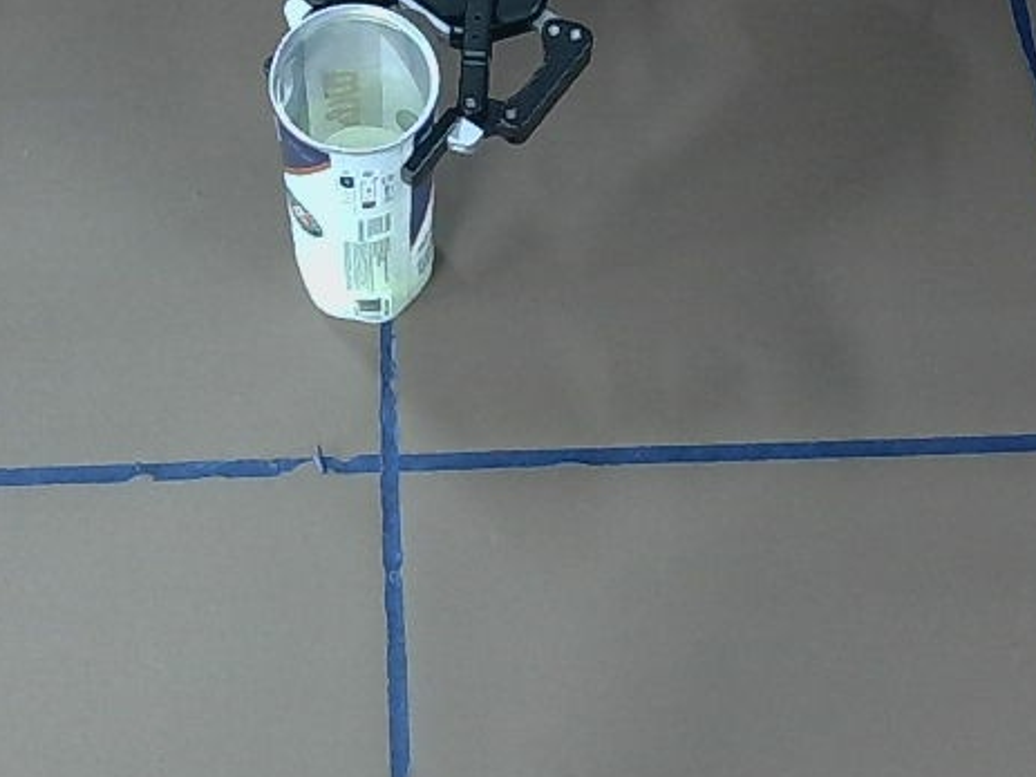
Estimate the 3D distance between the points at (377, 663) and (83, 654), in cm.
14.8
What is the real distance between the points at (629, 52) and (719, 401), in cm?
23.1
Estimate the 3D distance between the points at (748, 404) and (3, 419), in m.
0.408
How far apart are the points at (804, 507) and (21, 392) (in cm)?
43.0
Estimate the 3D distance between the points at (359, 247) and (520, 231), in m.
0.143
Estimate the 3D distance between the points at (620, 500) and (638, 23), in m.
0.309
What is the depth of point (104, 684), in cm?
77.9
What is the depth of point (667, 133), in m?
0.924
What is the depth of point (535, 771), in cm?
77.3
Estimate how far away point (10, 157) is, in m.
0.898
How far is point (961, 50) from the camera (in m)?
0.963
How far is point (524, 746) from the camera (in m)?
0.778
